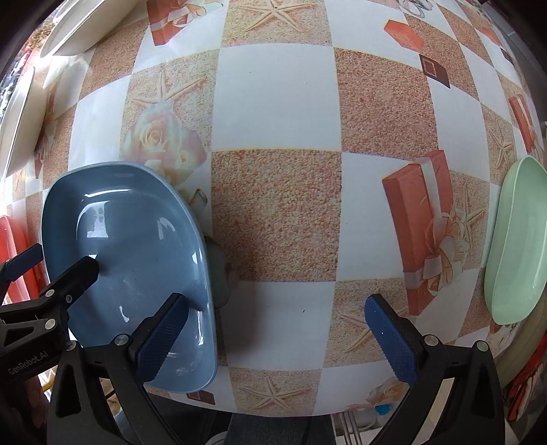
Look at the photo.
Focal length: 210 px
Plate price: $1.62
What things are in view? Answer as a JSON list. ["blue plate", "pale green plate", "white dishes", "checkered tablecloth", "black gripper fingers"]
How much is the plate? The plate costs $1.62.
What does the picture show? A black two-fingered gripper is at a blue plate on a table with a checkered cloth, with other dishes around the edges.
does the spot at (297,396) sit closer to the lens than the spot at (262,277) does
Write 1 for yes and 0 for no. 0
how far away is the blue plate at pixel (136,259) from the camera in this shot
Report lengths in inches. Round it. 5 inches.
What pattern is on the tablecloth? Brown and white checks with starfish and gift prints
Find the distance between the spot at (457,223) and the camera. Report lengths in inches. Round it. 4 inches.
